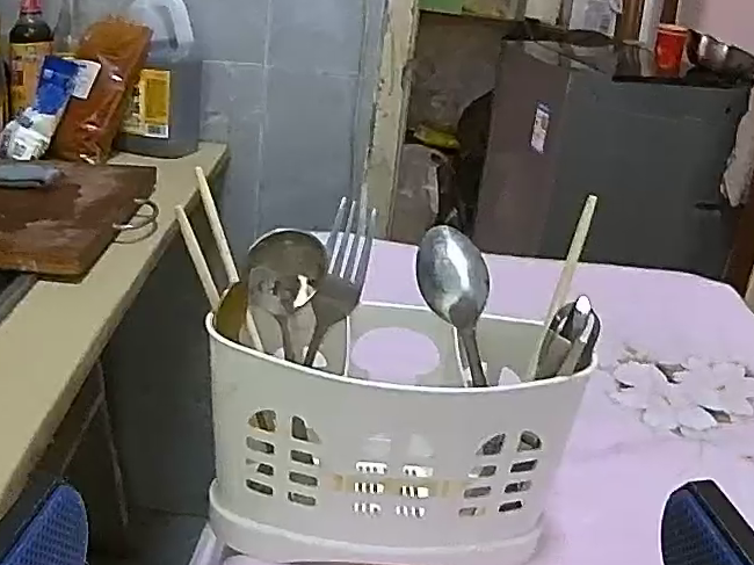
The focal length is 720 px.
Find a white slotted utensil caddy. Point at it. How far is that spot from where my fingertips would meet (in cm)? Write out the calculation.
Where the fingertips would meet: at (373, 470), depth ~ 13.1 cm
White slotted utensil caddy: at (338, 468), depth ~ 32.9 cm
Forward = object depth - fingertip depth = 32.9 - 13.1 = 19.8 cm
Right of the fingertips ~ -1.7 cm
Down from the fingertips ~ 5.2 cm
Total distance = sqrt(forward**2 + right**2 + down**2) = sqrt(19.8**2 + (-1.7)**2 + 5.2**2) = 20.5 cm
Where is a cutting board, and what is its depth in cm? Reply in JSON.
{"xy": [53, 232], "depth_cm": 61.3}
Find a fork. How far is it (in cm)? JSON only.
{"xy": [343, 284], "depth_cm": 36.2}
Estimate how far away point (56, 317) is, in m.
0.535
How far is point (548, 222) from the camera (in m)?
1.471
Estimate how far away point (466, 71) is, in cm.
215.3
